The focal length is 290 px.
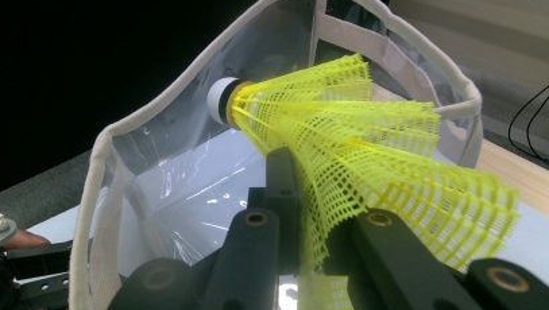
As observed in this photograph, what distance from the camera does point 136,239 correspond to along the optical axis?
318 mm

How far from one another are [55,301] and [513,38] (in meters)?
1.53

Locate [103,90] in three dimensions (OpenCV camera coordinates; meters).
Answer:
(-0.601, -0.225, 1.019)

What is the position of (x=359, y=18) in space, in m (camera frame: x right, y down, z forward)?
(0.074, -0.119, 0.254)

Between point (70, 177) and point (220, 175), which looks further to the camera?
point (70, 177)

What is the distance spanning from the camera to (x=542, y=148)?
1.25 metres

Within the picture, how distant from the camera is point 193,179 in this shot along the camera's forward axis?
1.231ft

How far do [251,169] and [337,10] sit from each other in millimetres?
210

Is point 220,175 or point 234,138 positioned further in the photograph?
point 234,138

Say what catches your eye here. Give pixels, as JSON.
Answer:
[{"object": "shuttlecock", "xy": [366, 146]}]

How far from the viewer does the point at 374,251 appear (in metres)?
0.06

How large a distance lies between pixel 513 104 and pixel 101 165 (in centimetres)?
159.5

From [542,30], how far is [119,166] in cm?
145.3

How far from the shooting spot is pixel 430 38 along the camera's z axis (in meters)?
1.37

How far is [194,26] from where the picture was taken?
106.8cm

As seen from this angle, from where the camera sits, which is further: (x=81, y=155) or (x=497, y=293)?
(x=81, y=155)

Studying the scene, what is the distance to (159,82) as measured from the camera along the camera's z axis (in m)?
1.12

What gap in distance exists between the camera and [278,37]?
28.0 centimetres
